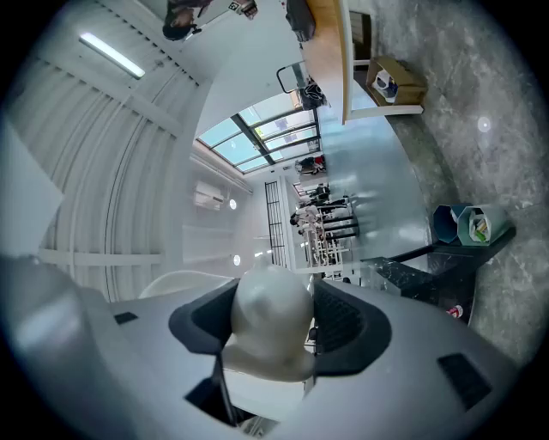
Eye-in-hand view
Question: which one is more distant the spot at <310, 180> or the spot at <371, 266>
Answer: the spot at <310, 180>

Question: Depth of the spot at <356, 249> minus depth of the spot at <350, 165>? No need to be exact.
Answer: 65cm

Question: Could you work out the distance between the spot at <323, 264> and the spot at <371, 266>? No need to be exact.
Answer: 659cm

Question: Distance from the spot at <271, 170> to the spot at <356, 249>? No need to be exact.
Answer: 541cm

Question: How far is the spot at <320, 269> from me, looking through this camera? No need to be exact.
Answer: 618cm

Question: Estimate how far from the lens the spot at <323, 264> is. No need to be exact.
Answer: 641cm

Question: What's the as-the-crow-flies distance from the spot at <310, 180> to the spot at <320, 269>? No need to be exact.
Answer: 478cm

